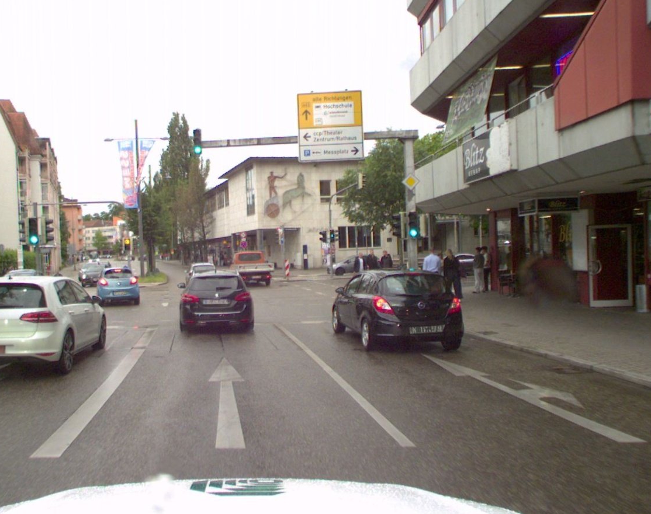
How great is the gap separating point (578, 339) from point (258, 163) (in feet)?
136

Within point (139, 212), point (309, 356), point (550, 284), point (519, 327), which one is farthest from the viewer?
point (139, 212)

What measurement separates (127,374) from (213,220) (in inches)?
2627

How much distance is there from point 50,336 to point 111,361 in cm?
168

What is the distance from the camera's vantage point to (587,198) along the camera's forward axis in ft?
54.0

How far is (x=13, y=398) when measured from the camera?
683cm

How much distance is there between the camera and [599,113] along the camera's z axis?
1006 centimetres

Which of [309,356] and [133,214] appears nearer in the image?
[309,356]

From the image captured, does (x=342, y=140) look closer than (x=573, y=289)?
No

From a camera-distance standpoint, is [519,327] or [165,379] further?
[519,327]

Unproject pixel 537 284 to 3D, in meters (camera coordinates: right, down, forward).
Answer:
(6.05, 0.80, 18.23)

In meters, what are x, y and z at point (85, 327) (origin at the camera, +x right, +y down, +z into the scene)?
(-4.07, 1.17, 8.95)

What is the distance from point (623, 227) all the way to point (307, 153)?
8.91m

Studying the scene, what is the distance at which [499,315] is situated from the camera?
48.9ft

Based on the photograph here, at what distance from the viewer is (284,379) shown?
7703 millimetres

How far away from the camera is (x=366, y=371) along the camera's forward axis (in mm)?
8291

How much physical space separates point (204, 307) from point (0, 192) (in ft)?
209

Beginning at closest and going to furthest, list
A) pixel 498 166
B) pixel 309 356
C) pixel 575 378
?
pixel 575 378
pixel 309 356
pixel 498 166

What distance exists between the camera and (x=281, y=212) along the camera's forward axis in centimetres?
5090

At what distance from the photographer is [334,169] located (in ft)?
174

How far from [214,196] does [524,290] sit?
57.3 m

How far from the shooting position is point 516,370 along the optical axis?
8764 millimetres

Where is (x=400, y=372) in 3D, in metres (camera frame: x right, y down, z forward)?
(0.97, 1.62, 8.34)
